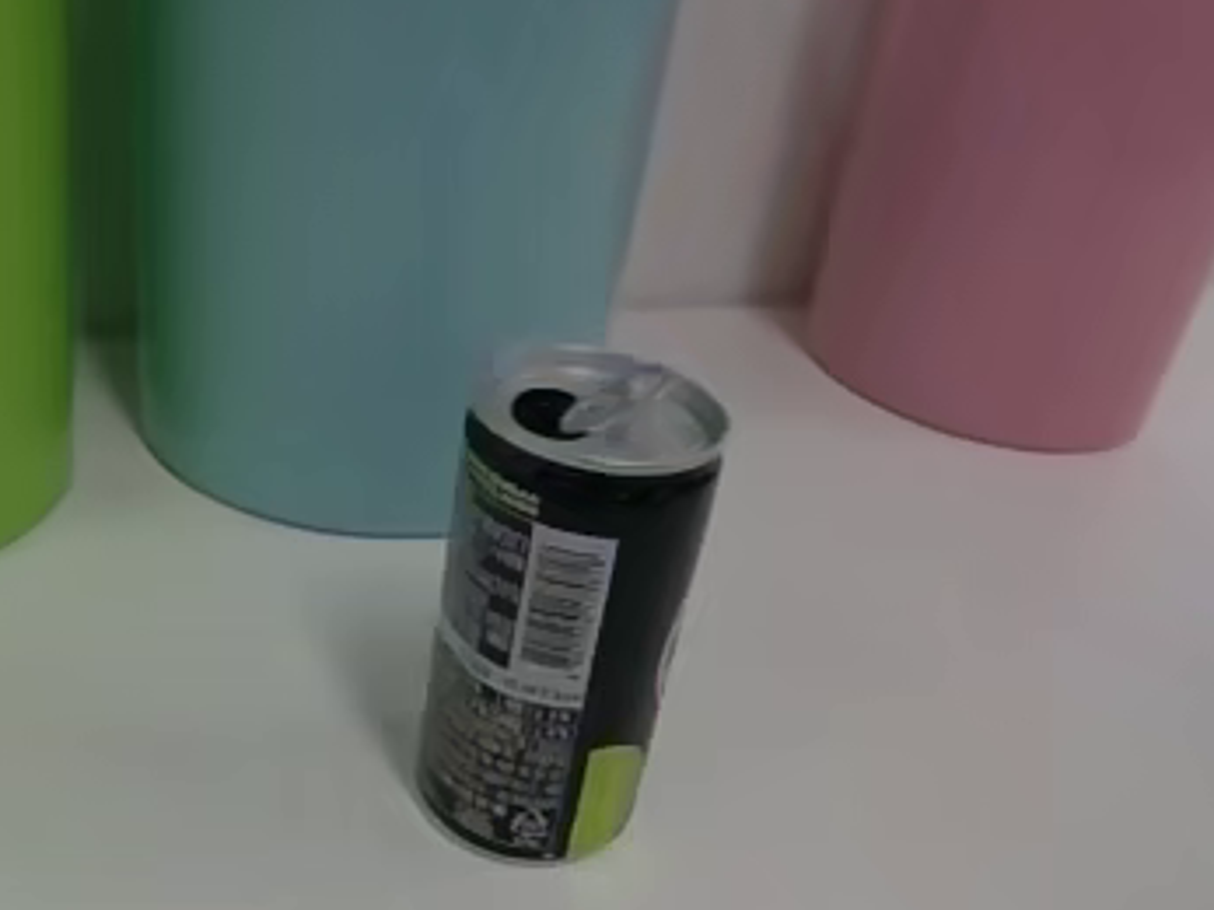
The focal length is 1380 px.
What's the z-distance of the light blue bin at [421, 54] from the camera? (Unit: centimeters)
33.6

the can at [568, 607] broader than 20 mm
Yes

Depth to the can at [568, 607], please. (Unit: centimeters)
27.1

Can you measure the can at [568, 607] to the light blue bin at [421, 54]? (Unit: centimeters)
15.4

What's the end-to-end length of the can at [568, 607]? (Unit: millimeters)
112

